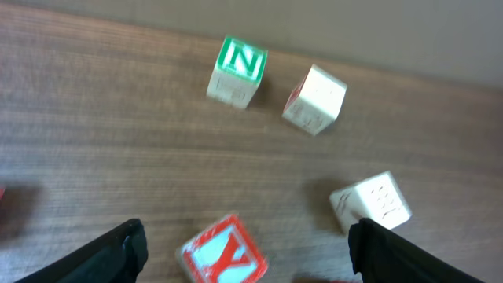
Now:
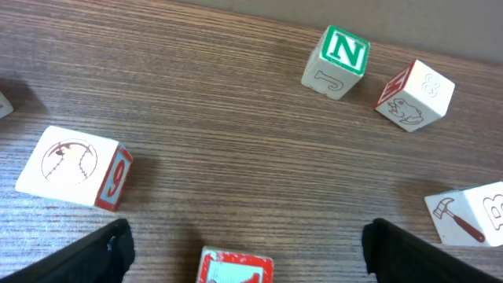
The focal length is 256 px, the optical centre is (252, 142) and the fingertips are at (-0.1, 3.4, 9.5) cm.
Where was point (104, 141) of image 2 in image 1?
out of view
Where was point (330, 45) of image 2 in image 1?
[226, 56]
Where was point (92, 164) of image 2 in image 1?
out of view
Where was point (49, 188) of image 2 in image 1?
out of view
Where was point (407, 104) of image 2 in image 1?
[306, 110]
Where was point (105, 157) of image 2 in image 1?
out of view
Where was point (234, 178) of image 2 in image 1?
[132, 197]
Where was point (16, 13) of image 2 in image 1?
out of view
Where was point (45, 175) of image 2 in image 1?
out of view
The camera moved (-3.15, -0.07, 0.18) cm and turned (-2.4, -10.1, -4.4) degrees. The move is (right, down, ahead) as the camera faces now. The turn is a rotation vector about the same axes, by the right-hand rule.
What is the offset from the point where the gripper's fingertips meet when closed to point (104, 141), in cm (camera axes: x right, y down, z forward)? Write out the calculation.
Match in image 1: out of view, so can't triangulate
Depth ~ 11.2 cm
Right of the camera = (x - centre x) * depth / focal length = (104 - 252) * 11.2 / 256 = -6.5 cm
Down from the camera = (y - centre y) * depth / focal length = (141 - 142) * 11.2 / 256 = 0.0 cm
From the fingertips = (right, down, depth) - fingertips = (-6.5, 0.0, 11.2) - (-0.1, 3.4, 9.5) = (-6.4, -3.4, 1.7) cm
Between the fingers? no
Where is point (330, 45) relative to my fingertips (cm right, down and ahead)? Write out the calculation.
Match in image 1: (226, 56)
Lens distortion: small
With the camera's turn undone = (226, 56) rotated by (2.4, 10.1, 4.4) degrees = (278, 44)
Parallax in x = 278 - 330 = -52 px
Pixels from centre = 278 - 252 = 26 px
Depth = (focal length * move right - pixels from centre * move ahead) / parallax = (256 * (-3.15) - 26 * 0.18) / (-52) = (-806.4 - 4.68) / (-52) = -811.08 / (-52) = 15.6 cm
Right of the camera = (x - centre x) * depth / focal length = (330 - 252) * 15.6 / 256 = 4.8 cm
Down from the camera = (y - centre y) * depth / focal length = (45 - 142) * 15.6 / 256 = -5.9 cm
From the fingertips = (right, down, depth) - fingertips = (4.8, -5.9, 15.6) - (-0.1, 3.4, 9.5) = (4.9, -9.3, 6.1) cm
Between the fingers? no
